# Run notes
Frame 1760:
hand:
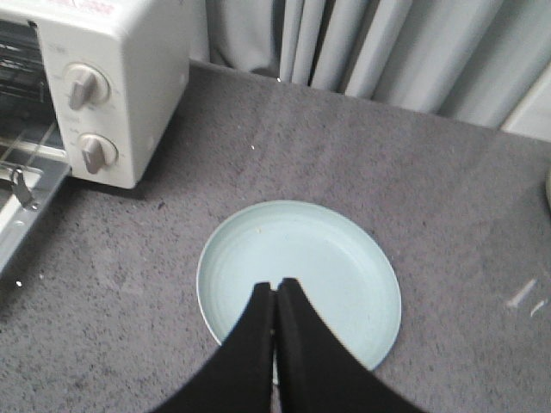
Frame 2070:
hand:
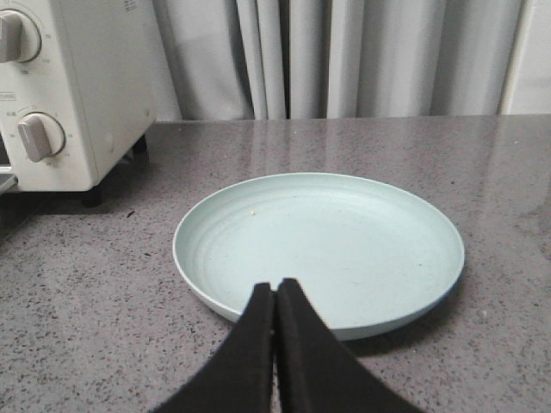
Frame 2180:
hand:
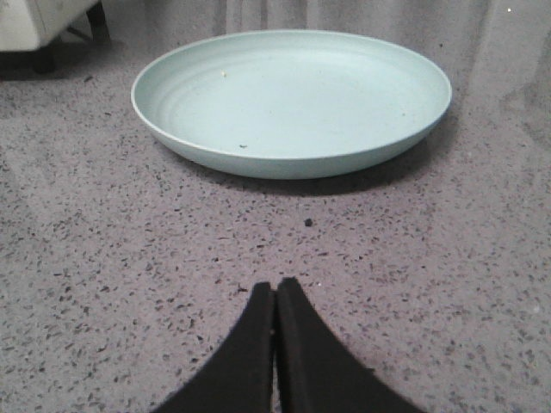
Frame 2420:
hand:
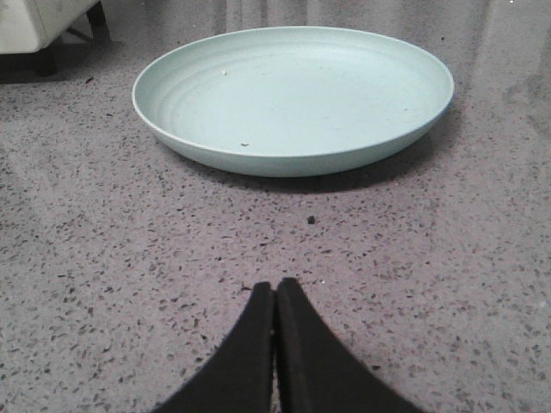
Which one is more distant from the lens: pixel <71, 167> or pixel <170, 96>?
pixel <170, 96>
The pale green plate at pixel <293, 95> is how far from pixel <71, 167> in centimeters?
15.3
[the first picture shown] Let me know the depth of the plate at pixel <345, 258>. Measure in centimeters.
46.1
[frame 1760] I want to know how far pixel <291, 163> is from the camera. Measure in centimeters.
55.2
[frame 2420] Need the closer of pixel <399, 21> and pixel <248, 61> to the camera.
pixel <248, 61>
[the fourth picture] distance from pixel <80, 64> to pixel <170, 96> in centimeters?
13.9
